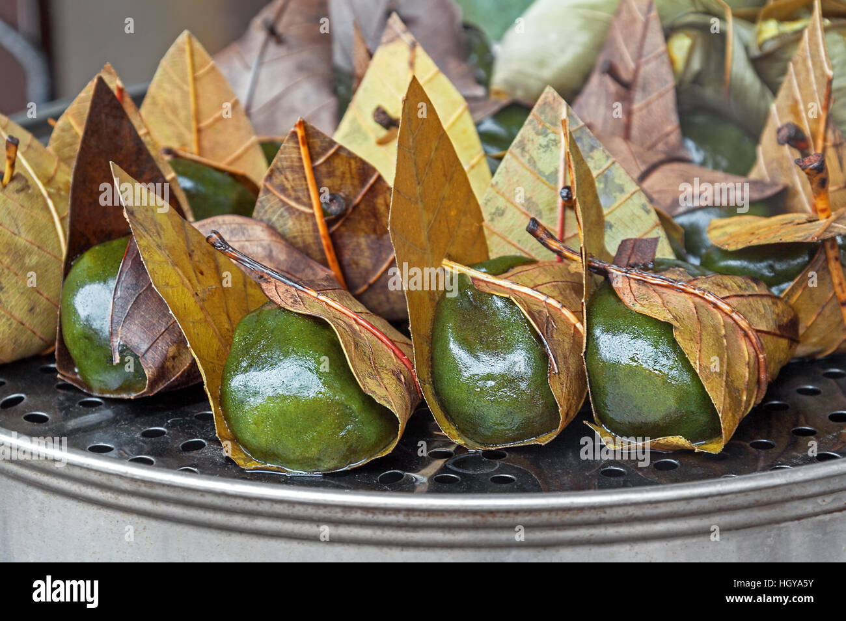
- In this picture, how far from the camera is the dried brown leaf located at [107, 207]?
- 0.51 m
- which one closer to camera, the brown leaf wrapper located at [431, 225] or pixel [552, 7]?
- The brown leaf wrapper located at [431, 225]
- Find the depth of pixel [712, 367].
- 0.44 m
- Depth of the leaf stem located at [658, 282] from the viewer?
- 0.45 m
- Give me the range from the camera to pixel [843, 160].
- 0.54 m
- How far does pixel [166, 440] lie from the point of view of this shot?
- 0.47 m
